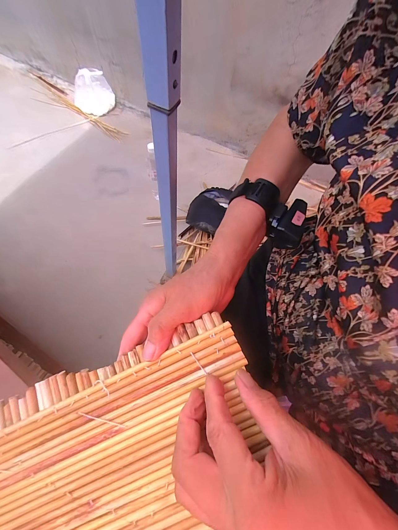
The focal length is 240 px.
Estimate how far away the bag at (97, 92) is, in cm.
111.9
